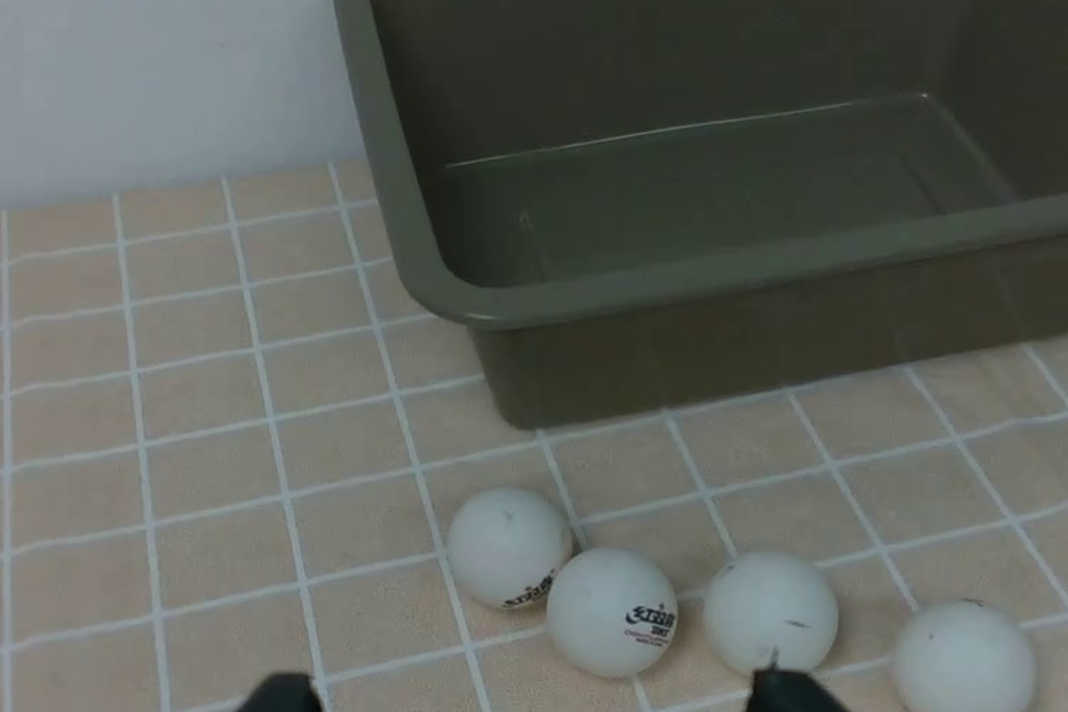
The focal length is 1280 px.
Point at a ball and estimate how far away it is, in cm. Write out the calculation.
Pixel: (609, 616)
Endpoints: (547, 613), (676, 613)
Apparent span = 676 − 547 = 129 px
Physical span ≈ 3.9 cm
Depth = focal length × physical span / apparent span = 1280 × 3.9 / 129 = 38.7 cm
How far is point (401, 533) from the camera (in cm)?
44.3
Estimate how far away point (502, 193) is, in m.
0.563
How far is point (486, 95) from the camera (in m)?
0.562
